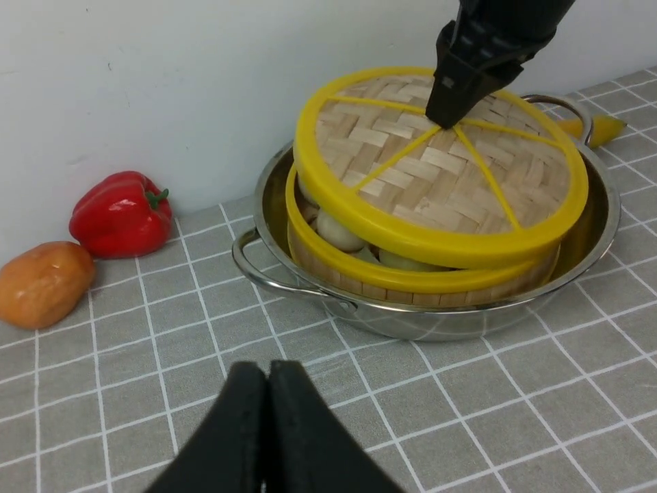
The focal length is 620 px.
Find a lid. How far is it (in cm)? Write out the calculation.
Position in the image: (465, 196)
Endpoints: (297, 128), (582, 211)
Apparent span = sqrt((582 - 297)**2 + (211 - 128)**2) = 297 px
True span ~ 20.6 cm
Depth = focal length * true span / apparent span = 620 * 20.6 / 297 = 43.0 cm
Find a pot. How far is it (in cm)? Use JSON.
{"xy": [401, 320], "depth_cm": 42.1}
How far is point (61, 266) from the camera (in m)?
0.510
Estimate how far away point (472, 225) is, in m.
0.416
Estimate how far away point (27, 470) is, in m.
0.426
